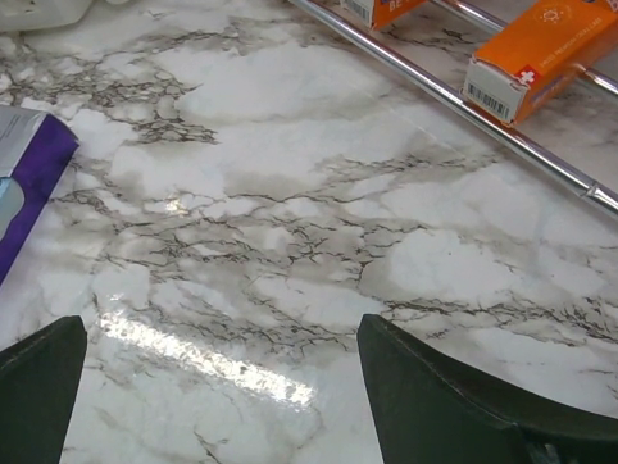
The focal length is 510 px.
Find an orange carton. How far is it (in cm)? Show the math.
Position in the image: (573, 27)
Opposite edges: (537, 1), (589, 65)
Size in the image = sqrt((589 - 537)^2 + (65 - 1)^2) = 82 px
True size: about 4.3 cm
Distance = focal length * true size / size in the image = 510 * 4.3 / 82 = 26.7 cm
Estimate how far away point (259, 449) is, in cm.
26.3
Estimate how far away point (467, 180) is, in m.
0.298
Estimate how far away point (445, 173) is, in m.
0.303
